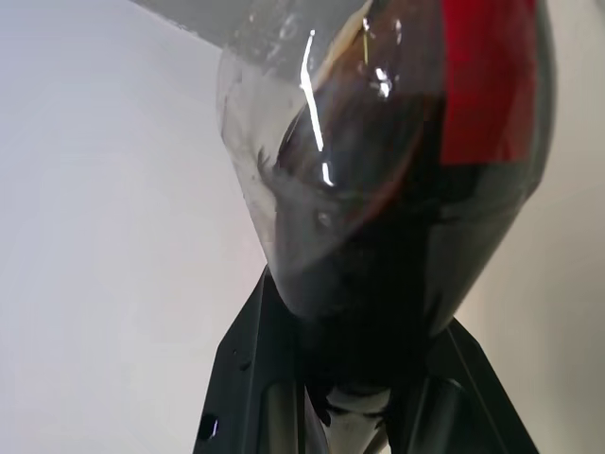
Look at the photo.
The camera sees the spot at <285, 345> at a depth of 0.064 meters.
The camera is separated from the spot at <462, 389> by 0.062 meters.
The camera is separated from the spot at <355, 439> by 0.080 meters.
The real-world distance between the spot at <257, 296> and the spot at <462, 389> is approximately 0.040 meters.
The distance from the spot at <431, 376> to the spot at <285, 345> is 0.026 meters.
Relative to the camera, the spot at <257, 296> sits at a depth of 0.075 meters.
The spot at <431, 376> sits 0.064 meters from the camera.
